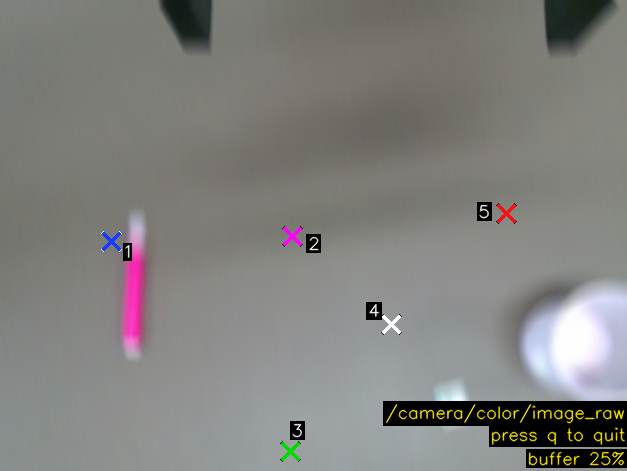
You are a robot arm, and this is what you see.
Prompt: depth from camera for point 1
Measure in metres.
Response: Approximately 0.573 m.

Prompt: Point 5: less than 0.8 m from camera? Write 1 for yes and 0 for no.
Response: 1

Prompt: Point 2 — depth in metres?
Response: Approximately 0.557 m.

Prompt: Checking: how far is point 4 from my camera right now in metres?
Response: Approximately 0.532 m.

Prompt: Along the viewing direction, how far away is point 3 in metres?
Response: Approximately 0.518 m.

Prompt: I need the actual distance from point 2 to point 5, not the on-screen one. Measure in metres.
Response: Approximately 0.210 m.

